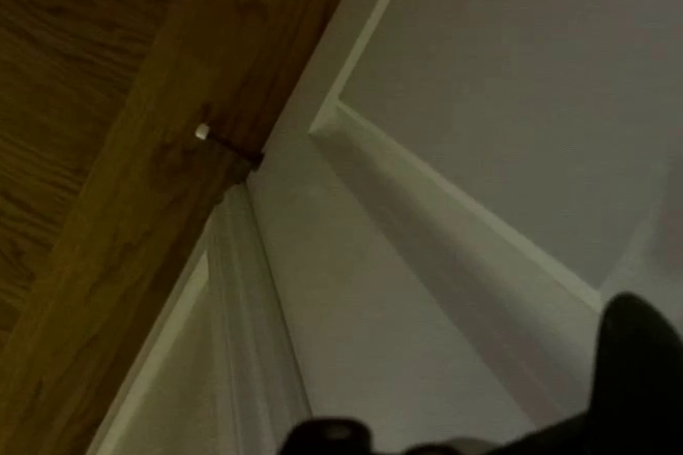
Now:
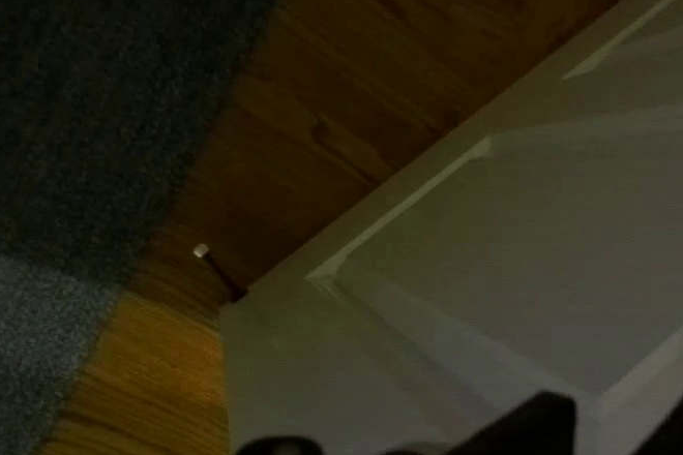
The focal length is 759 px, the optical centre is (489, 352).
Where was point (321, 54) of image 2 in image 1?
out of view
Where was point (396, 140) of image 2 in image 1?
out of view
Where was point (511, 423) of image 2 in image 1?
on the gripper
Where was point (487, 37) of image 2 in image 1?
out of view
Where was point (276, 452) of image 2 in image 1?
on the gripper
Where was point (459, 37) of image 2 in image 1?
out of view
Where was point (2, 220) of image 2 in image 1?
out of view
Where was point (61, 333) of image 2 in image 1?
out of view
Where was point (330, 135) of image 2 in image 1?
out of view
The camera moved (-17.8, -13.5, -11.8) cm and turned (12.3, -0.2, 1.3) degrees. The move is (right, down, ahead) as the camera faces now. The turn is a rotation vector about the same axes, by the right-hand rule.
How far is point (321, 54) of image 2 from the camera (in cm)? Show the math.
In image 1: out of view, so can't triangulate
Estimated depth ~ 97.1 cm
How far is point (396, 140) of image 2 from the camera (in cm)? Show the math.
In image 1: out of view, so can't triangulate
Estimated depth ~ 102.5 cm
